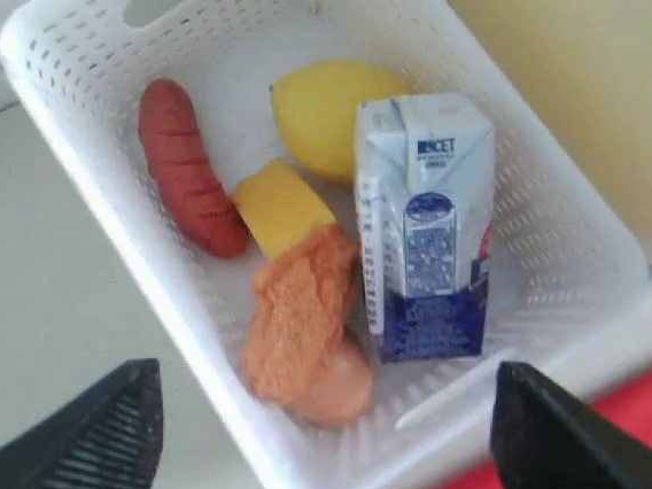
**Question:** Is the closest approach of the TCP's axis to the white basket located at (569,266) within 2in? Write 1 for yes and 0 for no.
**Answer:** 0

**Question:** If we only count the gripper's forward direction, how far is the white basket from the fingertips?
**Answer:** Roughly 4.1in.

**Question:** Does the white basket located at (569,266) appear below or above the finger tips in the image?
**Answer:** Above.

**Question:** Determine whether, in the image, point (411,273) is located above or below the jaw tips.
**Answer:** Above.

